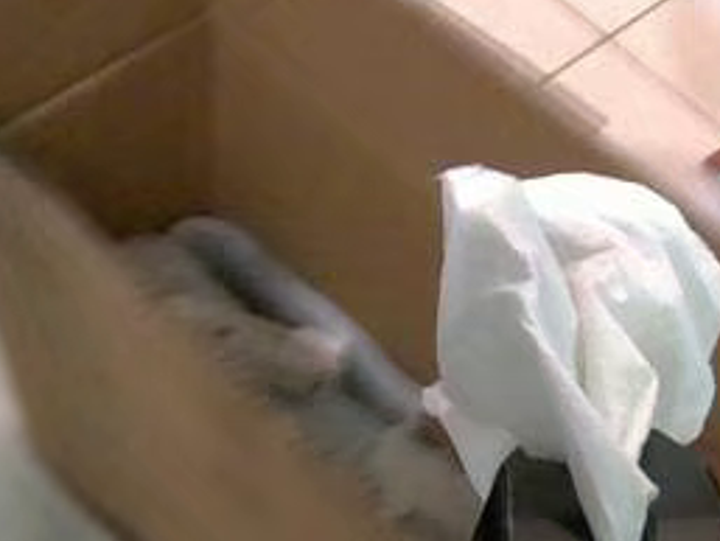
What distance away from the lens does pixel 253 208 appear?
76.1 centimetres

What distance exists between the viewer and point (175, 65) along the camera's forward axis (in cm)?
65.2

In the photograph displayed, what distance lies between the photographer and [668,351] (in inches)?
4.13

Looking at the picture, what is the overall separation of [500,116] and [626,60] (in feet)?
2.162

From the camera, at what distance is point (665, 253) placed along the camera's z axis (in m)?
0.109

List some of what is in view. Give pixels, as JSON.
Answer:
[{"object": "crumpled white tissue", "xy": [581, 318]}]

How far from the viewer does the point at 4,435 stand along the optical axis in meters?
0.869

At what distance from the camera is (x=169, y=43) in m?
0.635

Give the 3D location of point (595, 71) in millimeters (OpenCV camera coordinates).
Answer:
(236, -198, 1137)

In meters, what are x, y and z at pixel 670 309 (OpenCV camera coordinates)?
(0.029, 0.004, 0.105)

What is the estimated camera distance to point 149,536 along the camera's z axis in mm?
735

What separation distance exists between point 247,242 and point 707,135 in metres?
0.526

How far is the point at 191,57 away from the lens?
2.165ft
